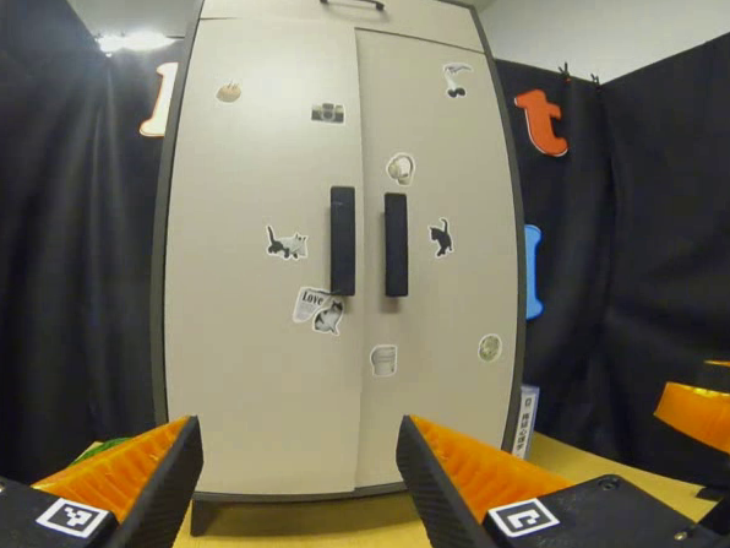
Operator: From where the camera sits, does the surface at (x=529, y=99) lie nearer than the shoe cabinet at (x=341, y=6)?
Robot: no
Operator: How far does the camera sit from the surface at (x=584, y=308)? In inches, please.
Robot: 45.9 inches
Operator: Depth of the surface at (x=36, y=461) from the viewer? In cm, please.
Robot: 55.6 centimetres
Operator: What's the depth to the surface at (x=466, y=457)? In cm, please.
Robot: 10.7 centimetres
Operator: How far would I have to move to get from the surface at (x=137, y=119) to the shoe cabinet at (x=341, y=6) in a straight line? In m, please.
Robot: 0.756 metres
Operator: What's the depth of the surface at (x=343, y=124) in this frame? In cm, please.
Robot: 50.3 centimetres
